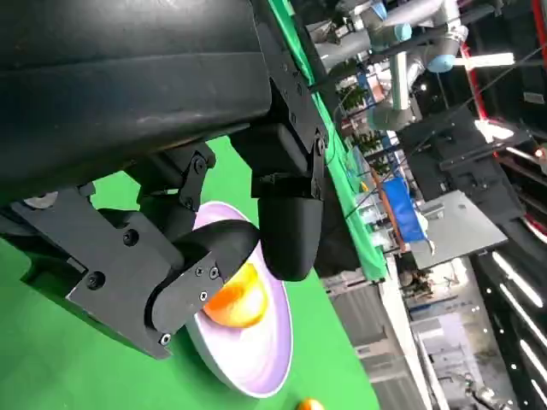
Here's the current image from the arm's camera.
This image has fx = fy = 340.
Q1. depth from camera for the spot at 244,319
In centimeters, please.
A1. It's about 30.1 cm away.

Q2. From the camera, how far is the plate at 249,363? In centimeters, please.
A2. It's about 33.6 cm away.

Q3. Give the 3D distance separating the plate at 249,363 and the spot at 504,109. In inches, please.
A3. Close to 252.2 in.

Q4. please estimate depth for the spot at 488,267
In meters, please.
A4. Depth: 4.708 m.

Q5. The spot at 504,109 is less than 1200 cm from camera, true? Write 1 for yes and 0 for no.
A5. 1

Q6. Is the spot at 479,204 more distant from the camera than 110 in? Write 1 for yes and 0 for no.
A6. 0

